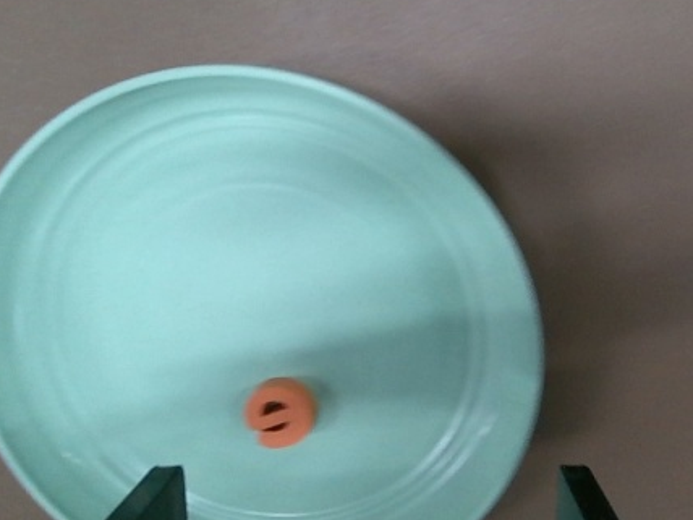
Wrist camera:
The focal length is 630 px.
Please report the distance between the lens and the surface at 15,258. 0.224 meters
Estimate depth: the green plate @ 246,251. 0.223 meters
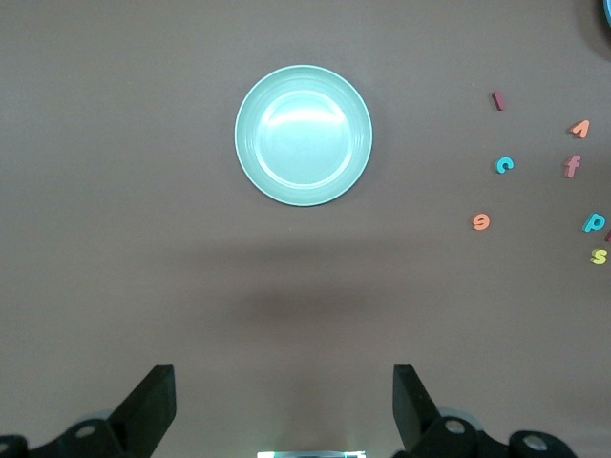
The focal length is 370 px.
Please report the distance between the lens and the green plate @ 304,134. 0.544 meters
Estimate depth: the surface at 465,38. 0.530 meters
